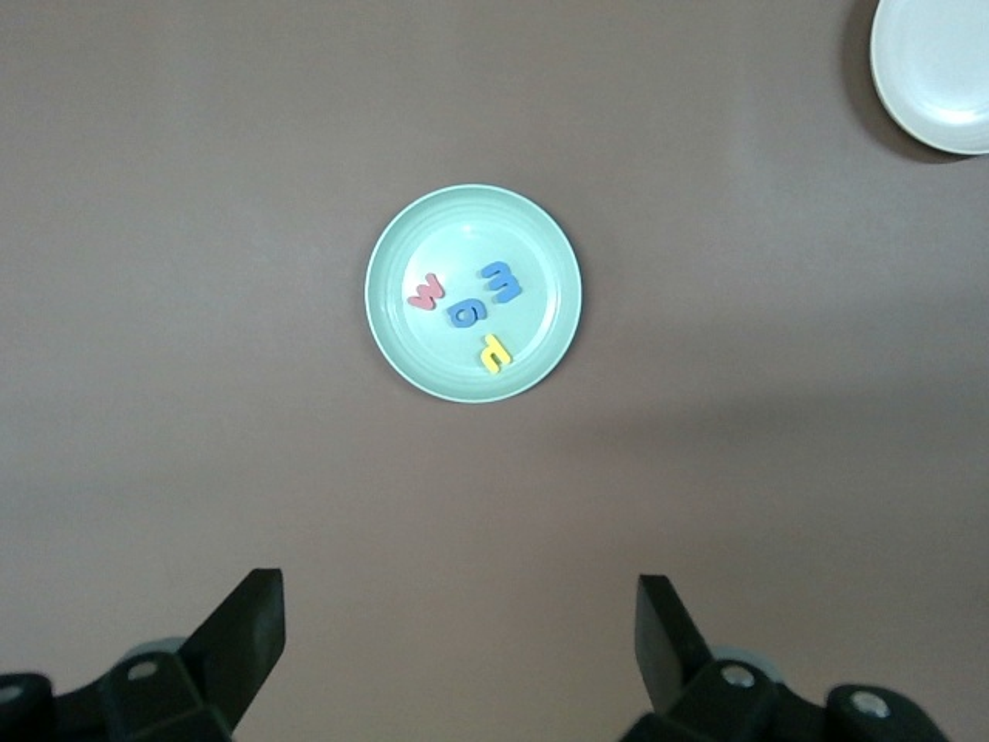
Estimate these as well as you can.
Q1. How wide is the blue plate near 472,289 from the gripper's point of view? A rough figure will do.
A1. 20 cm wide.

